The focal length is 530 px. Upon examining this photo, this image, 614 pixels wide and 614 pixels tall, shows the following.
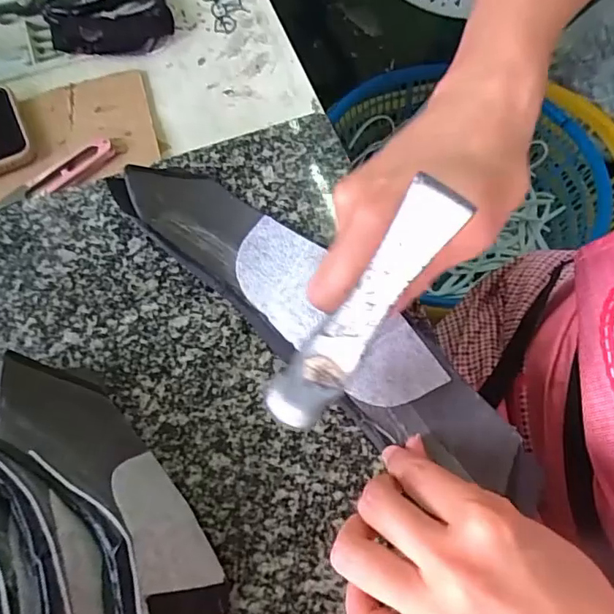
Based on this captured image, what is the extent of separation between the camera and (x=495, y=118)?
24.4 cm

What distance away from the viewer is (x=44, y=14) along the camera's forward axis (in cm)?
46.4

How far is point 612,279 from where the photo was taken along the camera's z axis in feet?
0.990

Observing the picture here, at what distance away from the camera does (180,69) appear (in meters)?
0.447

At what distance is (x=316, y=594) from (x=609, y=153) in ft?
3.456

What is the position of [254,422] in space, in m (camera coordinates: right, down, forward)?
(-0.031, 0.068, 0.316)

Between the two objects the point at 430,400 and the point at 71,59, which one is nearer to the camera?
the point at 430,400

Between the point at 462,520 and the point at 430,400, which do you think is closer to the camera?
the point at 462,520

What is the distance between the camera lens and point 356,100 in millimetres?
1025

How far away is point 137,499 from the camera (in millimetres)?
262

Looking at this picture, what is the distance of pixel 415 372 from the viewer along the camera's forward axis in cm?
31.6

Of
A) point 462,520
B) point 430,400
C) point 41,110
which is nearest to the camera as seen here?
point 462,520

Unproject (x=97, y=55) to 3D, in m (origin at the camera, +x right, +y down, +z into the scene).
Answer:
(-0.176, -0.211, 0.450)

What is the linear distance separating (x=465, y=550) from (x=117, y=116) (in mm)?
390

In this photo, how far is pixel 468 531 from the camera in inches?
8.41

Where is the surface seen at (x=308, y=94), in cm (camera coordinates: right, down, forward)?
(0.1, -17.3, 43.5)

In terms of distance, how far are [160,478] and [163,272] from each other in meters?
0.133

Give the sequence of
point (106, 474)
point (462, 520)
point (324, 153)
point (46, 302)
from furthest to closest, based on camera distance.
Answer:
point (324, 153) > point (46, 302) > point (106, 474) > point (462, 520)

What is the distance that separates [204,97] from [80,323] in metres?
0.215

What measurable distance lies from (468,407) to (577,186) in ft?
2.919

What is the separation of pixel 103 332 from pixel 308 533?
17.5 centimetres

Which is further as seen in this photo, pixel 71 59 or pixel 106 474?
pixel 71 59

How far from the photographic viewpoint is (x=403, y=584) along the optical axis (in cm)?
21.9
